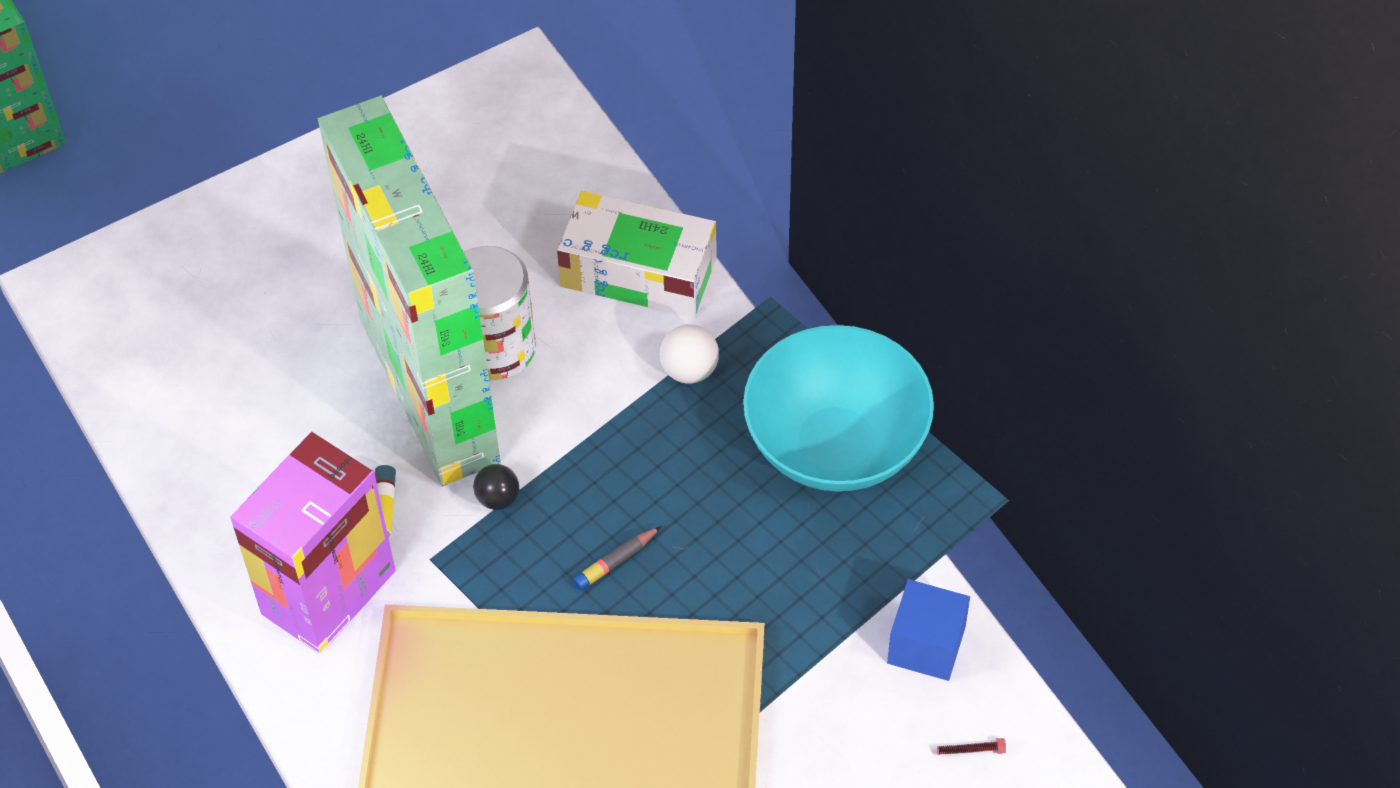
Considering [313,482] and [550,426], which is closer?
[313,482]

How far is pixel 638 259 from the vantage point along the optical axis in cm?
231.4

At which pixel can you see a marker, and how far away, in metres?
[613,559], 2.195 metres

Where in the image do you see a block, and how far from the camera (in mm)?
(928,629), 2108 mm

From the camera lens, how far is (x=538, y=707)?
212.9 centimetres

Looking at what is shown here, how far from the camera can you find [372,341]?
2325mm

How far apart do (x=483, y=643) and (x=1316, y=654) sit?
0.786m

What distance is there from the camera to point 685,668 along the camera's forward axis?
2.148 m

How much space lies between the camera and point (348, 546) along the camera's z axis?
2.101m

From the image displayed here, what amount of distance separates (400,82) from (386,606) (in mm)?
1299

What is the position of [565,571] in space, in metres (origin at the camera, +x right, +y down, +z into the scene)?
(-0.115, 0.151, 2.203)

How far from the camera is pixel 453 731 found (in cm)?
211.8

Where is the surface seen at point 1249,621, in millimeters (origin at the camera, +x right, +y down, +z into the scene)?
(528, 219, 2484)

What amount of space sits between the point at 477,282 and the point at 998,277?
2.086 feet

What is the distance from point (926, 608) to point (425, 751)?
16.76 inches

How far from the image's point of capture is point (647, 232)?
2330 millimetres

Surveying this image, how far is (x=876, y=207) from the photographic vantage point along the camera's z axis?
2.834 metres

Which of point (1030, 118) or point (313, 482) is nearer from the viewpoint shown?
point (313, 482)
